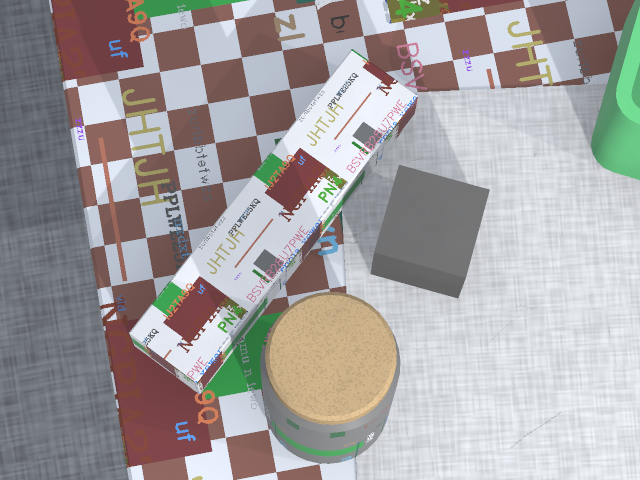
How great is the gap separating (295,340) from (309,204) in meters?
0.134

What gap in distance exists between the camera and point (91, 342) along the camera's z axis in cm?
192.2

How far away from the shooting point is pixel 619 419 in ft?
3.377

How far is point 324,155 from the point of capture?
1.025 metres

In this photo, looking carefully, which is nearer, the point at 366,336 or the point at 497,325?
the point at 366,336

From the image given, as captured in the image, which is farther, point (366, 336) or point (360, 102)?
point (360, 102)

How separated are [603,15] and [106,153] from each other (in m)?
0.286

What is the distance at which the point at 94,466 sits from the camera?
74.47 inches

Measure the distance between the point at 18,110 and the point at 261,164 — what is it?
0.998 metres

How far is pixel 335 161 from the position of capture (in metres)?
1.025

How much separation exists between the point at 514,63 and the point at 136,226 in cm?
22.7

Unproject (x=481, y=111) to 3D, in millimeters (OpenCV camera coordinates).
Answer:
(89, -71, 1070)

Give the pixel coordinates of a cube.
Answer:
(429, 231)

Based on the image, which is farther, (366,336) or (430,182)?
(430,182)

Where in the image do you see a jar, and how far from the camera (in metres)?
(329, 376), 0.898 metres

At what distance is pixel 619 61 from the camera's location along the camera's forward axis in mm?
1025

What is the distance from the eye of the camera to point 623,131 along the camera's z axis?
0.999 metres

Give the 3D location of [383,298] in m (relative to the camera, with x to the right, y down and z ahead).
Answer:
(0.034, 0.031, 1.044)

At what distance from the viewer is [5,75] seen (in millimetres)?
1989
